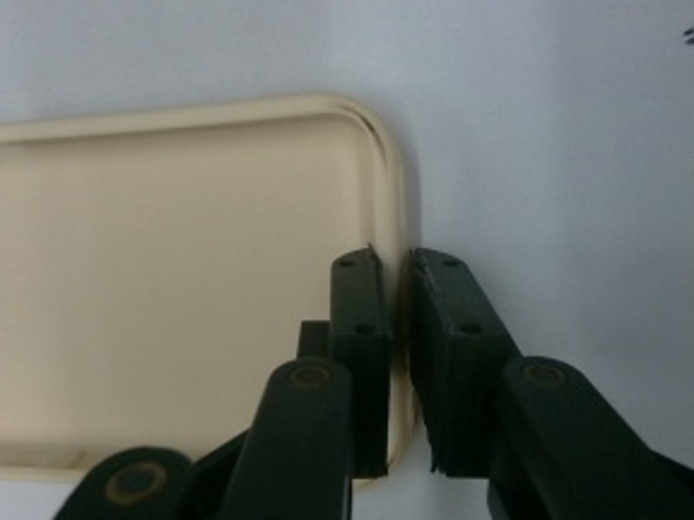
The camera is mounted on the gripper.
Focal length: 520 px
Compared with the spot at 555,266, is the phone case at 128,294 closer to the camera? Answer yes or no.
No.
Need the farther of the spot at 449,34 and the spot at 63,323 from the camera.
The spot at 63,323.
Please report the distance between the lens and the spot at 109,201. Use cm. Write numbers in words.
Twelve centimetres.
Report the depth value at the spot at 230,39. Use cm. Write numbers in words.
Eleven centimetres.
